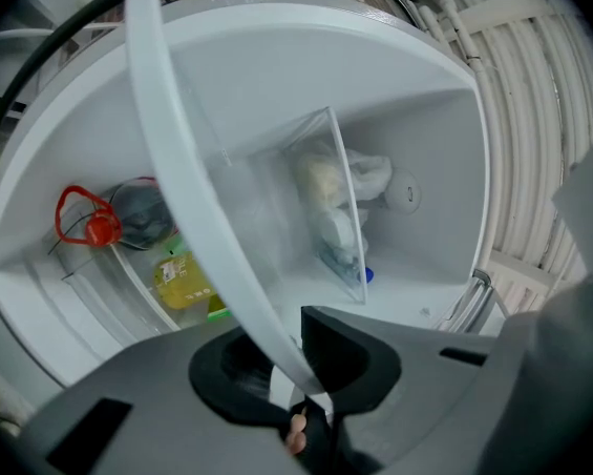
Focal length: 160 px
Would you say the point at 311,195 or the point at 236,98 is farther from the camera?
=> The point at 311,195
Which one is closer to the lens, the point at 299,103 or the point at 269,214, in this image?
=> The point at 299,103
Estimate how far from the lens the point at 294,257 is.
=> 58.3 centimeters
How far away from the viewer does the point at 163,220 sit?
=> 18.8 centimeters
